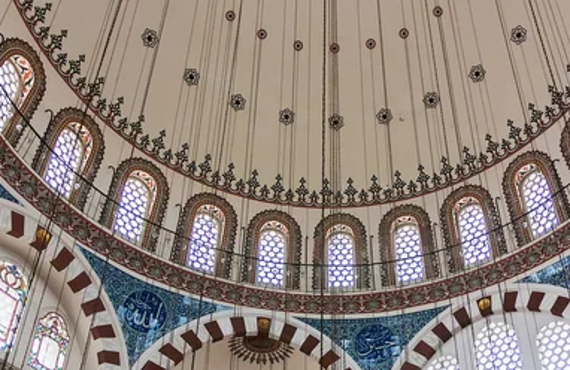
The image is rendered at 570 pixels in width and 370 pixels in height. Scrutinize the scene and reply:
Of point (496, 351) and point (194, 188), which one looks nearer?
point (496, 351)

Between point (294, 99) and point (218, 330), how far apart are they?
501 cm

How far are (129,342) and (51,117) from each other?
3844 millimetres

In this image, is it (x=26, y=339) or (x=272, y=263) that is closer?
(x=26, y=339)

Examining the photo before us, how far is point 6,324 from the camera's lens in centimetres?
1115

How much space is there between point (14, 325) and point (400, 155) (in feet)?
25.3

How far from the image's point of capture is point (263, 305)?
13.4 metres

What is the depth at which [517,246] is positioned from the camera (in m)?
12.9

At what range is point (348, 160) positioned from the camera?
50.8 ft

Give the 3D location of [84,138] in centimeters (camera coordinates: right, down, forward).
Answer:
(-341, -80, 1350)

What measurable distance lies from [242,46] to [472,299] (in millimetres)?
6447

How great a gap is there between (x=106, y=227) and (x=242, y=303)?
2599 mm

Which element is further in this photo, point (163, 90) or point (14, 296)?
point (163, 90)

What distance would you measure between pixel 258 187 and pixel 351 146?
203cm

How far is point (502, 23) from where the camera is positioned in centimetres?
1397

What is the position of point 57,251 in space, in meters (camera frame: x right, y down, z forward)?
(-3.41, 1.00, 11.90)

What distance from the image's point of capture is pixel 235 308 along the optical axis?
13295 millimetres

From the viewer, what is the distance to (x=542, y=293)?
1209 cm

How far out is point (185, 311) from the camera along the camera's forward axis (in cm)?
1302

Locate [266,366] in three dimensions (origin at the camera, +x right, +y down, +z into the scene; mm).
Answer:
(-345, 3388, 14591)

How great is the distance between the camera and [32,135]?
1233 centimetres
